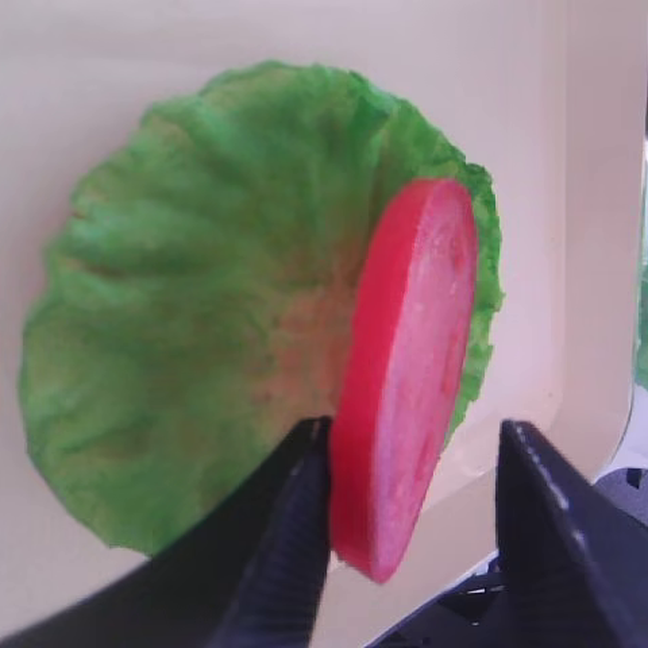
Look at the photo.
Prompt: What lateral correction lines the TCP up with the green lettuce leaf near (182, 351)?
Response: The sideways correction needed to align the end effector with the green lettuce leaf near (182, 351) is 1.9 in to the left.

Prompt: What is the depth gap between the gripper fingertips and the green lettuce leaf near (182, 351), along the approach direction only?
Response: Along the gripper's pointing direction, the green lettuce leaf near (182, 351) lies ahead of the fingertips by 0.9 in.

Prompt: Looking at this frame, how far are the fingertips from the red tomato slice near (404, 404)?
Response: Right now, the red tomato slice near (404, 404) is 0.6 in from the gripper tips.

